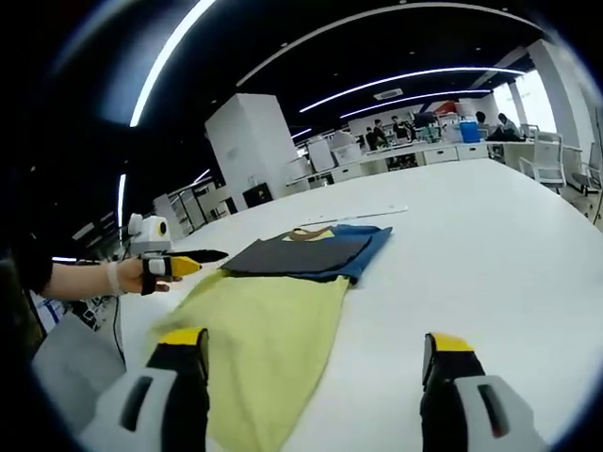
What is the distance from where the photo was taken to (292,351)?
0.173 metres

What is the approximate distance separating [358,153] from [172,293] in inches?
94.94

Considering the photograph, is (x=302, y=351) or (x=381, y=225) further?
(x=381, y=225)

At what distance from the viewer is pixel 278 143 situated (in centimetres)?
291.5

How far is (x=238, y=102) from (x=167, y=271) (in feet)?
10.228

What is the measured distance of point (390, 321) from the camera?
0.170 metres

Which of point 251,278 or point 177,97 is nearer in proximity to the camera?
point 251,278

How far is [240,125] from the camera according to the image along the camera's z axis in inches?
98.35

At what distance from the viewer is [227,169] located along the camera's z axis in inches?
117.31

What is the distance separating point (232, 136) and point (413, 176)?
2.923 m

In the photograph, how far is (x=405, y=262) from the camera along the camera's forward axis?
0.245 m

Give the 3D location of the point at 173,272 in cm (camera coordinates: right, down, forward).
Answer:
(-19.6, 4.6, 22.9)

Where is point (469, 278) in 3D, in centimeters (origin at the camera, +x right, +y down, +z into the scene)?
(17.4, 4.2, 16.8)

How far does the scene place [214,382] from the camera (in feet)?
0.501

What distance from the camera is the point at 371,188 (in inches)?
27.49

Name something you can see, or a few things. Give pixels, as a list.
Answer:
- white table [489,245]

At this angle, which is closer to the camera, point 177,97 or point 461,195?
point 461,195

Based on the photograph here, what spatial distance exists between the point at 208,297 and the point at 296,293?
0.192 m
